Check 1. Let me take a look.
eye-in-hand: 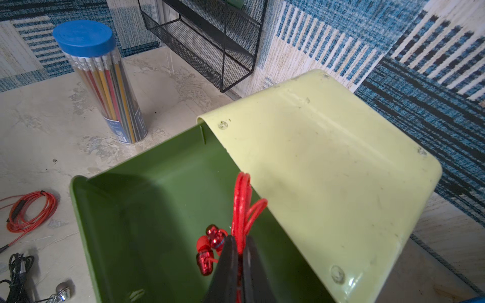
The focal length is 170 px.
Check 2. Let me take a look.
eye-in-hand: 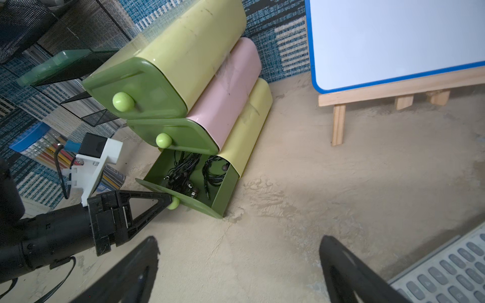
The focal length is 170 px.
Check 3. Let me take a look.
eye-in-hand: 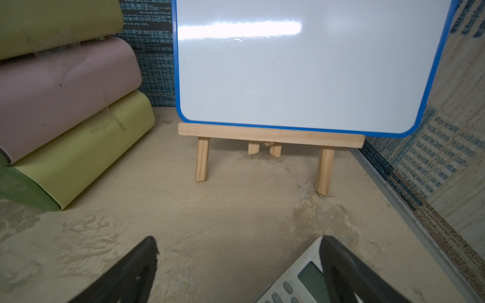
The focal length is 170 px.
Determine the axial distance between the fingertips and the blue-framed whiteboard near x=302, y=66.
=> Around 156 mm
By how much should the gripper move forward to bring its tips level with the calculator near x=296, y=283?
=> Around 29 mm
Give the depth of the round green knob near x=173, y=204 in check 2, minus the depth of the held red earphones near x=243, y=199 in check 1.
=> 214 mm
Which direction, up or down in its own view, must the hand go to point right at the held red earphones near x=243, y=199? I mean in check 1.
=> Up
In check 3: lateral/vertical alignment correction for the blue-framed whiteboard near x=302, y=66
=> 71 mm to the right, then 81 mm up
